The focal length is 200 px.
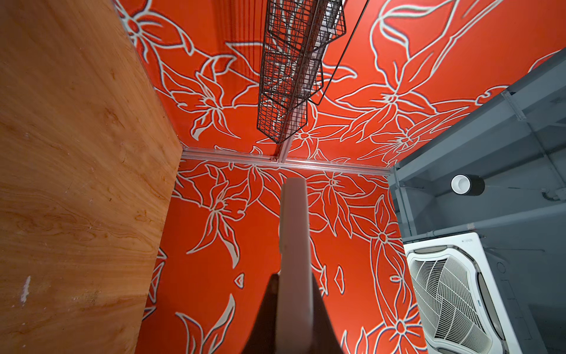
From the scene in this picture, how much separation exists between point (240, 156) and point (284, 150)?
0.662ft

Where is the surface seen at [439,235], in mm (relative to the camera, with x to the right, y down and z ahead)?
(1495, 607, 1961)

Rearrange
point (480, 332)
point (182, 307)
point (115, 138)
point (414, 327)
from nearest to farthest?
point (115, 138), point (182, 307), point (414, 327), point (480, 332)

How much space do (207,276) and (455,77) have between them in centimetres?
91.8

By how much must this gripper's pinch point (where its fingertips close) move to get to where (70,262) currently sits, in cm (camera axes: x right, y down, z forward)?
(-32.9, 8.1, 20.6)

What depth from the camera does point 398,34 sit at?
1.395 ft

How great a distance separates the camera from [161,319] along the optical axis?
1.989 ft

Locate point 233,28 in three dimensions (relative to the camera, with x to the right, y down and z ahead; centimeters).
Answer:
(-11.4, -28.1, 41.9)

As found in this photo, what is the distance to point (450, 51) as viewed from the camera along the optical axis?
1.500 feet

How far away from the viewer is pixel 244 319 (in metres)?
0.646

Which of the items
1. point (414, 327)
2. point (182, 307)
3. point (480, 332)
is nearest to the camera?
point (182, 307)

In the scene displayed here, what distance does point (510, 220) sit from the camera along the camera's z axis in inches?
57.93

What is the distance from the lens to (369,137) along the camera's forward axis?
2.455 feet

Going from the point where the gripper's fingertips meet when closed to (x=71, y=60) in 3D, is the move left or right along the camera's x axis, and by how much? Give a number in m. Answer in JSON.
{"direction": "left", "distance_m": 0.304}

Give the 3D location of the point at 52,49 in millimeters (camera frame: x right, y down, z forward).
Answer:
(-300, -143, 253)

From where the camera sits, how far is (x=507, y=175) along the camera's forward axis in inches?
80.85

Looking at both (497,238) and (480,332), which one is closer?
(480,332)

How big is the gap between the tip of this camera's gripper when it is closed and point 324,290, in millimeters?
738

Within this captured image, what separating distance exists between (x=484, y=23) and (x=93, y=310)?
2.997 feet

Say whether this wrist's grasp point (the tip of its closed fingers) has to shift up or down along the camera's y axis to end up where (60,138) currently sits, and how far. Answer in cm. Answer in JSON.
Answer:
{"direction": "up", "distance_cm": 9.1}

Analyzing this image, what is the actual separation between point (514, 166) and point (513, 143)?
221 mm

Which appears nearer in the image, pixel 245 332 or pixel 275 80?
pixel 275 80

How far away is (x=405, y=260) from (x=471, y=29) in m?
0.759

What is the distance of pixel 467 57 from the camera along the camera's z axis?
1.537ft

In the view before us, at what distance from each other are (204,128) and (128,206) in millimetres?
344

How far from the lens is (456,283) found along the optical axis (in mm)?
1692

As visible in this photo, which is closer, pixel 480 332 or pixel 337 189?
pixel 337 189
